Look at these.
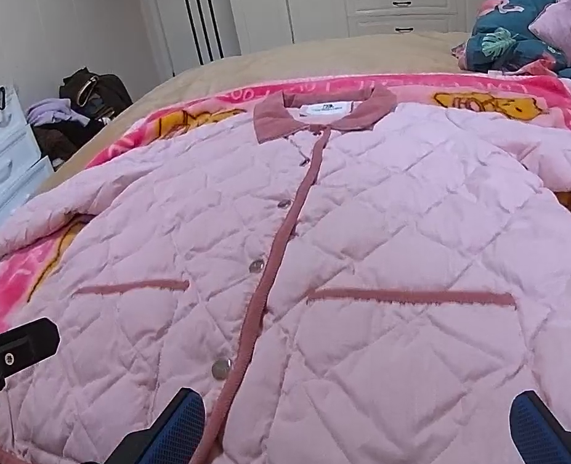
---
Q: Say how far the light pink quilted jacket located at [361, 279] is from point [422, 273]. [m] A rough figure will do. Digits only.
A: 0.04
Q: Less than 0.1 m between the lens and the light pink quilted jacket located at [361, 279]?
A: No.
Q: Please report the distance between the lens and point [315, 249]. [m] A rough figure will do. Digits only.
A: 0.31
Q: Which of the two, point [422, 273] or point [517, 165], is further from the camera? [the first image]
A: point [517, 165]
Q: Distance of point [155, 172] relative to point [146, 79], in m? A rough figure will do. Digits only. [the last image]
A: 3.17
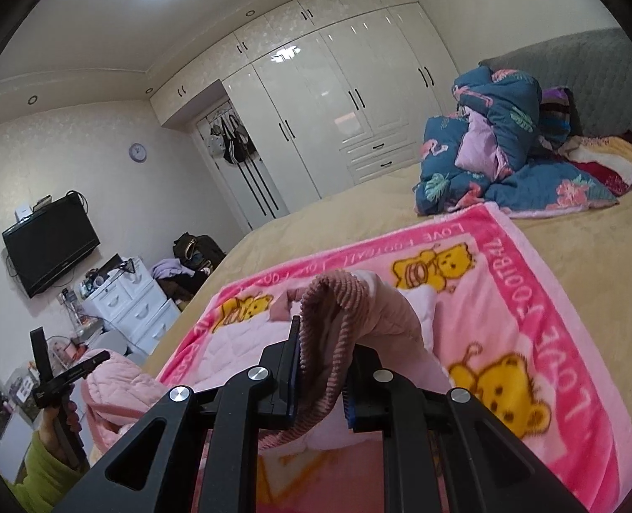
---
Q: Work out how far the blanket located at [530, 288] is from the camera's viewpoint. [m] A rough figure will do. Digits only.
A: 0.35
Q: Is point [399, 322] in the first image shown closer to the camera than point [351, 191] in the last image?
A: Yes.
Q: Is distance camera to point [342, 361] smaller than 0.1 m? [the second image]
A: Yes.
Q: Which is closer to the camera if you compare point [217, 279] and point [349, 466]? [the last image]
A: point [349, 466]
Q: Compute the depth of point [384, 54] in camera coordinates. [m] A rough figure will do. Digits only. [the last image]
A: 1.93
